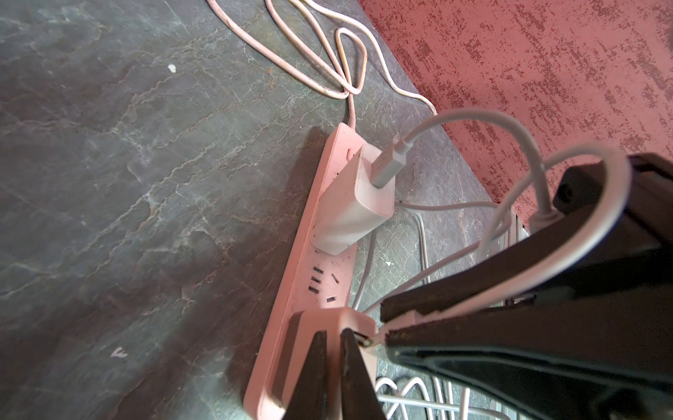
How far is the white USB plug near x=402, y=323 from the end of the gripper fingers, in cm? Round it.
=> Around 3 centimeters
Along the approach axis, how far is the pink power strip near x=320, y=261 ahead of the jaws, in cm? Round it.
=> Around 7 centimeters
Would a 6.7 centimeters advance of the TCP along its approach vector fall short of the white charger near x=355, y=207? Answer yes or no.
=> No
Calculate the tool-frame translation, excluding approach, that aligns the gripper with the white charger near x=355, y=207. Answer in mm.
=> 11 millimeters to the right and 33 millimeters up
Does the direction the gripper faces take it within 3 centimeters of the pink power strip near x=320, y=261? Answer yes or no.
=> Yes
